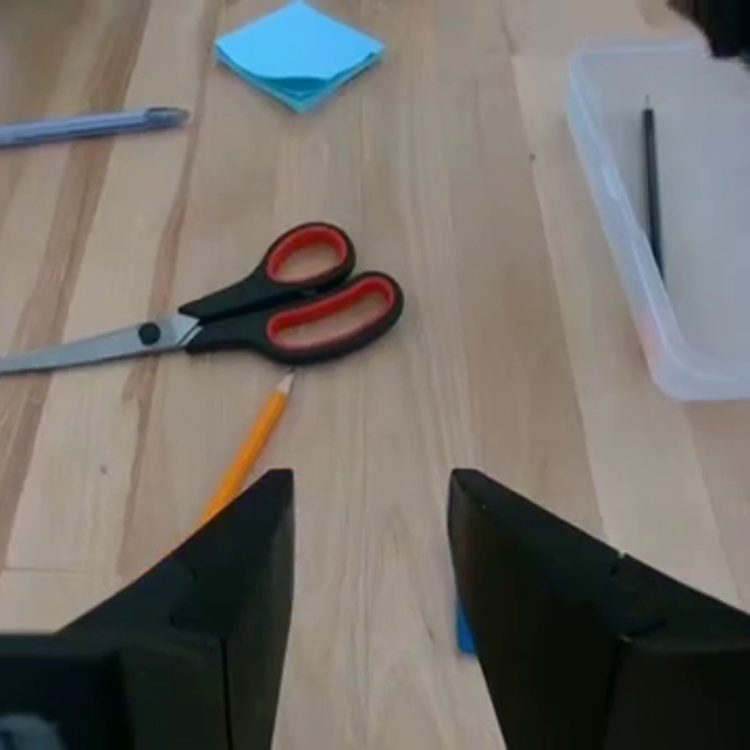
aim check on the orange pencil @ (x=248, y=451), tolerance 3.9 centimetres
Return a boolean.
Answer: false
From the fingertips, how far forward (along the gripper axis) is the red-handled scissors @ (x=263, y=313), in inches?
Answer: 8.1 inches
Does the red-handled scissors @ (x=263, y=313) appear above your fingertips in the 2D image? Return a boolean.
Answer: true
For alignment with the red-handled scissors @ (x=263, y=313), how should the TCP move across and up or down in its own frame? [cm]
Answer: left: 3.0 centimetres / down: 2.5 centimetres
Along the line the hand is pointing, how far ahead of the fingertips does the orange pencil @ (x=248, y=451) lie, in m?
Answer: 0.156 metres
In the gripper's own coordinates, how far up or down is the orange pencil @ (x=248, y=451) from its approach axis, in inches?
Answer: down: 2.8 inches
